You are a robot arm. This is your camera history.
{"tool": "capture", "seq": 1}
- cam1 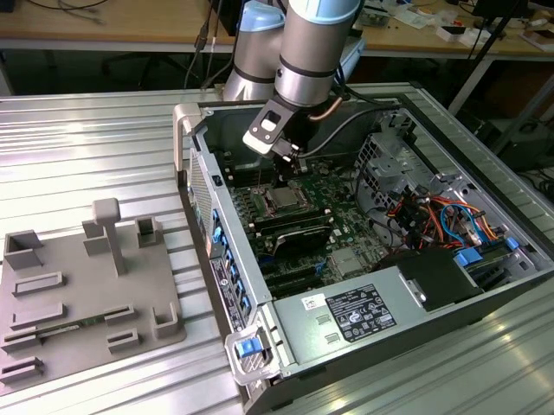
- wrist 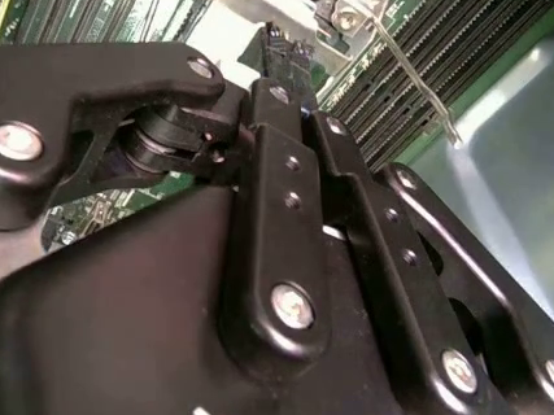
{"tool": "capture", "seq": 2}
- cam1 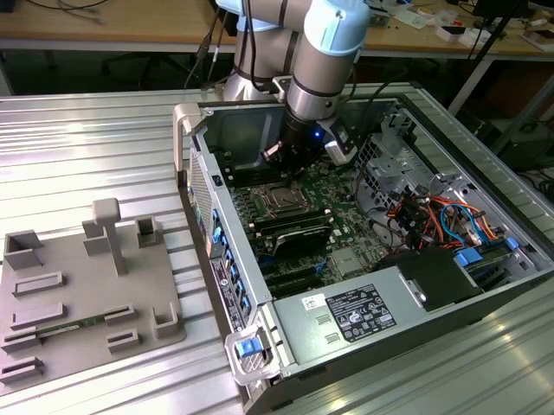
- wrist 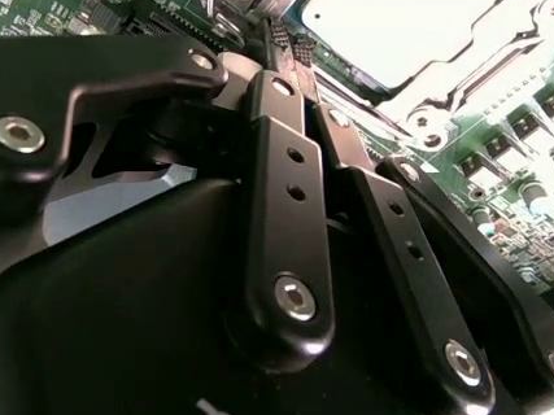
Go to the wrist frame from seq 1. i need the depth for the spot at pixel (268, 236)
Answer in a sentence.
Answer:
The range from the camera to the spot at pixel (268, 236) is 0.078 m.
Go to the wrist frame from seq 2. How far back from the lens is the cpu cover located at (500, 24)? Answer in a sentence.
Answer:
The distance from the camera to the cpu cover located at (500, 24) is 0.140 m.
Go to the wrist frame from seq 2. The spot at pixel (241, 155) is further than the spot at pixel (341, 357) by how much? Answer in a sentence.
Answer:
Taking the spot at pixel (341, 357) as the reference, the spot at pixel (241, 155) is farther away by 0.026 m.
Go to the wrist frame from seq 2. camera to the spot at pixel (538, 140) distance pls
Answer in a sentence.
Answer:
The spot at pixel (538, 140) is at a depth of 0.166 m.
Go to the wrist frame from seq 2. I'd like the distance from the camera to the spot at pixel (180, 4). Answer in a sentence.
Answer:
Looking through the camera, the spot at pixel (180, 4) is about 0.141 m away.
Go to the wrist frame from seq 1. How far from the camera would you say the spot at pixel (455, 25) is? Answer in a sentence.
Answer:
The depth of the spot at pixel (455, 25) is 0.187 m.
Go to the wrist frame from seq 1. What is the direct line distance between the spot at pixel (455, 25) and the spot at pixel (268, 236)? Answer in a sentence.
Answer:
The segment joining the spot at pixel (455, 25) and the spot at pixel (268, 236) has a length of 0.145 m.
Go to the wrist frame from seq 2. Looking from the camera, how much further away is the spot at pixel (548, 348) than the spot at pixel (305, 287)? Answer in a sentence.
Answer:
The spot at pixel (548, 348) is more remote from the camera than the spot at pixel (305, 287) by 0.025 m.
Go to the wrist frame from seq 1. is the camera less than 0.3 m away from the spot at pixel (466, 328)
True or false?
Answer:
True.
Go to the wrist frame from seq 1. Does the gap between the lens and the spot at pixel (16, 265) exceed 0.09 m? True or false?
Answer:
False.
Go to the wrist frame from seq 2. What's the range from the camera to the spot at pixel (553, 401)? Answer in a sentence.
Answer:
The spot at pixel (553, 401) sits 0.094 m from the camera.
